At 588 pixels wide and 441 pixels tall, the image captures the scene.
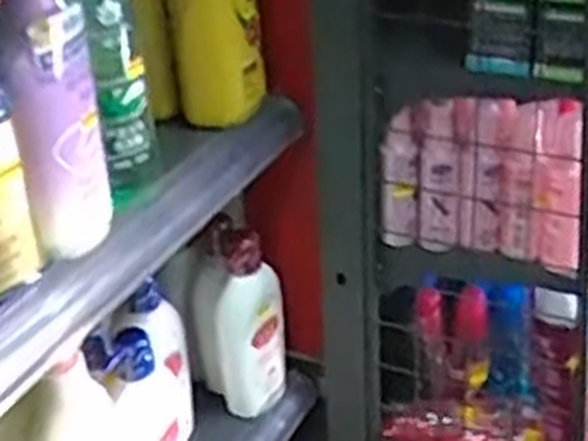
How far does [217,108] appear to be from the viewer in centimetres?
91.1

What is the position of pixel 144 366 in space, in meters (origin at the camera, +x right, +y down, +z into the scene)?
(-0.128, 0.125, 0.879)

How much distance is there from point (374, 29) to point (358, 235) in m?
0.221

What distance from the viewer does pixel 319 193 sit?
1.003 metres

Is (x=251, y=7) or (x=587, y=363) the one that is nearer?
(x=251, y=7)

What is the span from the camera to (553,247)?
95.8cm

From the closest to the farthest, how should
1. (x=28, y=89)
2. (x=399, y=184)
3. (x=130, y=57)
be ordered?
(x=28, y=89) → (x=130, y=57) → (x=399, y=184)

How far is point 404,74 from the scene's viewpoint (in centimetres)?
92.0

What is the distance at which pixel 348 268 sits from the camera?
3.408 feet

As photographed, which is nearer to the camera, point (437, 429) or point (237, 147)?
point (237, 147)

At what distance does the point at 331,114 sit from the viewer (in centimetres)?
95.1

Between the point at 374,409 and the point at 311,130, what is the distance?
0.345 meters

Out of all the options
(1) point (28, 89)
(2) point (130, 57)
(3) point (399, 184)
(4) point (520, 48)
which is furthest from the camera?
(3) point (399, 184)

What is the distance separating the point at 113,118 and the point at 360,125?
0.277 m

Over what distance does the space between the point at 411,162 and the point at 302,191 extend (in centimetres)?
11.0

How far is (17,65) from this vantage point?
0.664m

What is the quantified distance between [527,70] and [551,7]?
0.204 feet

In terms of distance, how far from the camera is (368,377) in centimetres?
111.0

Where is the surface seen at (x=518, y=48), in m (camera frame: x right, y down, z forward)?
(0.189, -0.144, 0.861)

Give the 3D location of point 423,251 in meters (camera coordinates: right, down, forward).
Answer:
(0.127, 0.030, 1.013)

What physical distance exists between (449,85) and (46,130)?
15.28 inches

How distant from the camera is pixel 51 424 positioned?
79.9cm

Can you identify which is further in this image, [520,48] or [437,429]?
[437,429]
